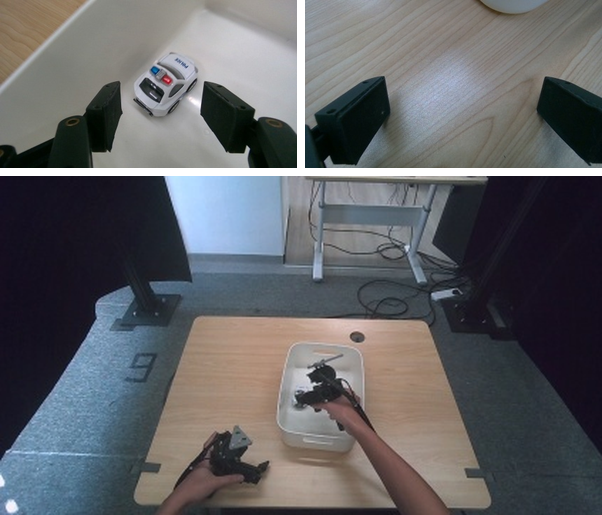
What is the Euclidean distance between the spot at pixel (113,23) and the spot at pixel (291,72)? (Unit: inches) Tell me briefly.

Around 6.6 inches.

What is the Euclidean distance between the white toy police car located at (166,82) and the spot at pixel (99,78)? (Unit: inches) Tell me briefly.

Around 2.3 inches.

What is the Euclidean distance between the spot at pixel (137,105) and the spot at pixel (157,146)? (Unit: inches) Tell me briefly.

Around 1.8 inches.

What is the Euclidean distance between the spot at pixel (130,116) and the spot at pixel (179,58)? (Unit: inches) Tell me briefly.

Around 3.0 inches.

